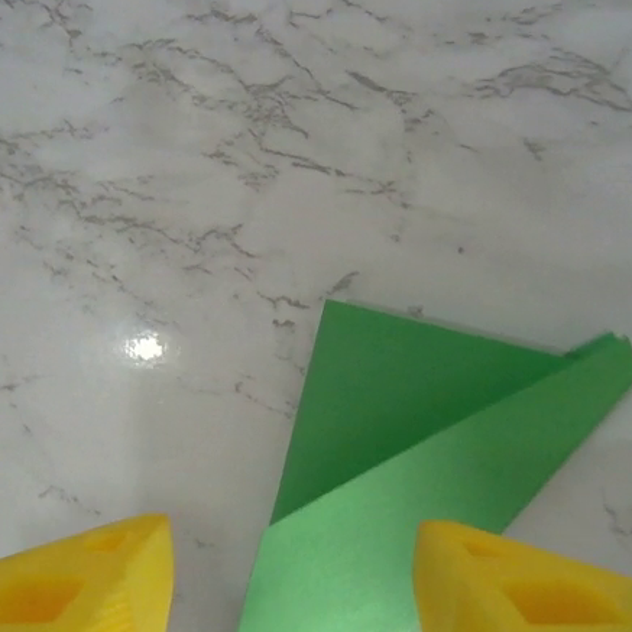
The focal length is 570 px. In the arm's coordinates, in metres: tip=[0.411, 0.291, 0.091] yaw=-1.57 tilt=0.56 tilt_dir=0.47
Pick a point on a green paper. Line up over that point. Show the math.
Green paper: at (425, 420)
Where the gripper would land: (353, 481)
Gap right in the picture ≈ 0.017 m
Gap up in the picture ≈ 0.015 m
Picture right, in the arm's axes = (cos(yaw), sin(yaw)) = (cos(-1.57), sin(-1.57)) = (0.001, -1.000)
Picture up, in the arm's axes = (-sin(yaw), cos(yaw)) = (1.000, 0.001)
Move = gap right × picture right + gap up × picture up = 0.017 × (0.001, -1.000) + 0.015 × (1.000, 0.001) = (0.015, -0.017) m
Goal = tip + move = (0.411, 0.291) + (0.015, -0.017) = (0.426, 0.274) m
Length of the move = √(0.015² + (-0.017)²) = 0.023 m
Lined up before the move (within 0.02 m)? 0.023 ≥ 0.02, so no
